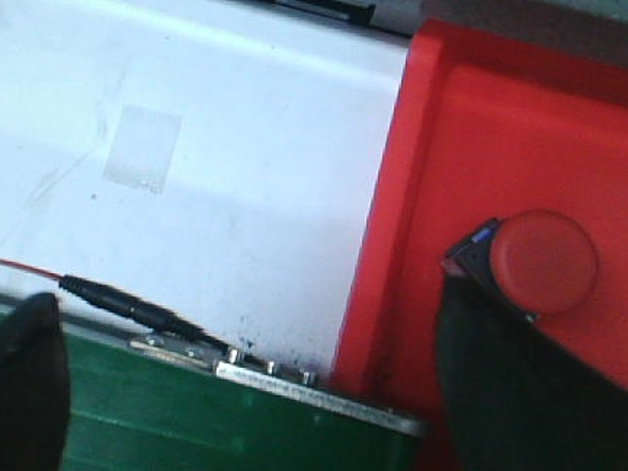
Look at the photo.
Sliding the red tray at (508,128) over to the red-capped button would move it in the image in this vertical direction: down.
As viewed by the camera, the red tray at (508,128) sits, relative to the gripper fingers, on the right.
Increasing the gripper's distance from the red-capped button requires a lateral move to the left.
